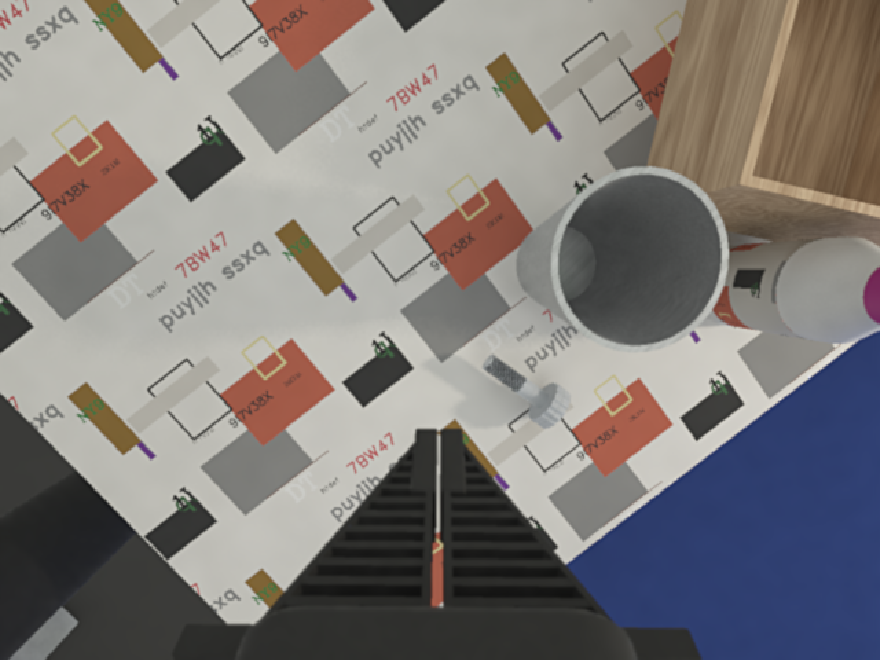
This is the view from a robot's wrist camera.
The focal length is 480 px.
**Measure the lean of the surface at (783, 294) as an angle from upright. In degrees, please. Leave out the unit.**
0

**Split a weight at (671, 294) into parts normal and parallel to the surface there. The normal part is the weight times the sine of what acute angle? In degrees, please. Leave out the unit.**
6

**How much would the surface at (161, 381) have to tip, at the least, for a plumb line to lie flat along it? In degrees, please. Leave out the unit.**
90

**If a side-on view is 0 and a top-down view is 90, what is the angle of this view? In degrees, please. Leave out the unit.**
81

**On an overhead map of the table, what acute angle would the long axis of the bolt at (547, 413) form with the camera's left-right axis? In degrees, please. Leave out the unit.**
36

